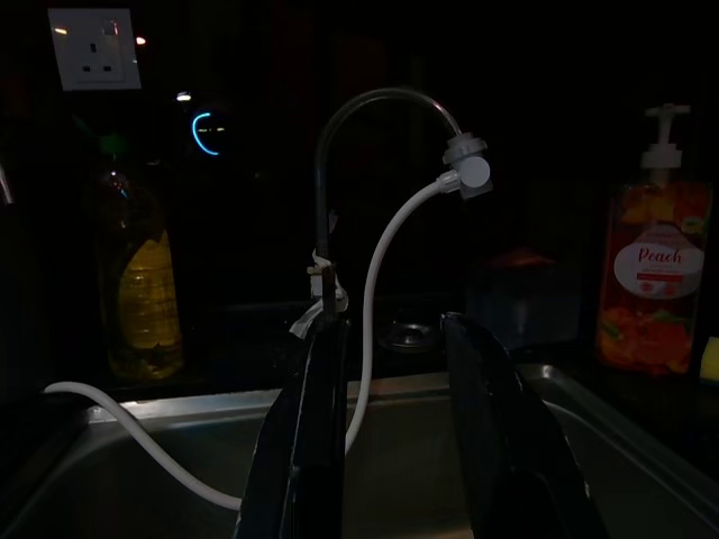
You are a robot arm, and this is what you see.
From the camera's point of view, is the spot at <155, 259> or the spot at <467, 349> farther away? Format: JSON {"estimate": "spot at <155, 259>"}
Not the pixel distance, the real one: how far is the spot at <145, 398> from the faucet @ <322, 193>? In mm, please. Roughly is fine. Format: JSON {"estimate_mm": 278}
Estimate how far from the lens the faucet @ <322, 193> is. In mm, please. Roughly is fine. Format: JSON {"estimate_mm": 482}
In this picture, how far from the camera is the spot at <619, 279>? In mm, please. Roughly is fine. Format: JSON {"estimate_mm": 448}
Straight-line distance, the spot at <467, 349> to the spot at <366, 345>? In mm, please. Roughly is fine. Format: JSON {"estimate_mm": 391}
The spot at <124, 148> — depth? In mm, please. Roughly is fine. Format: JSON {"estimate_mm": 445}
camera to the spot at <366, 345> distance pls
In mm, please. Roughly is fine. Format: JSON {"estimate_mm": 476}
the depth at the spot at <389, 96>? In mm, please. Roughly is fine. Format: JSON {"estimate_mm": 441}
